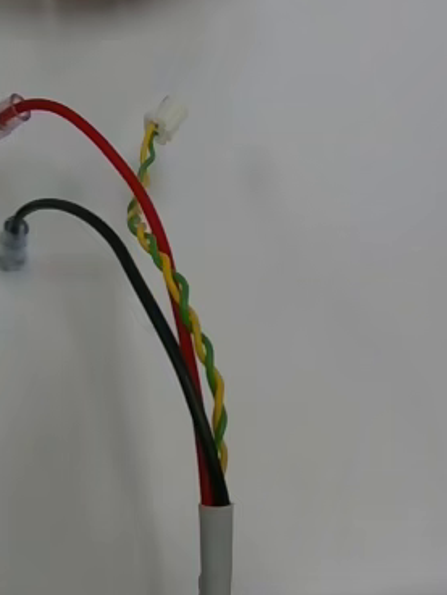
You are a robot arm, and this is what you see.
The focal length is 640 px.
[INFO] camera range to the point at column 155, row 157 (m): 0.152
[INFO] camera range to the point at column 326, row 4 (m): 0.147
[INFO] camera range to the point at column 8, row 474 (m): 0.170
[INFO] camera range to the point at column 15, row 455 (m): 0.169
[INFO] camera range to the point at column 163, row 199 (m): 0.155
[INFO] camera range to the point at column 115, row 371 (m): 0.165
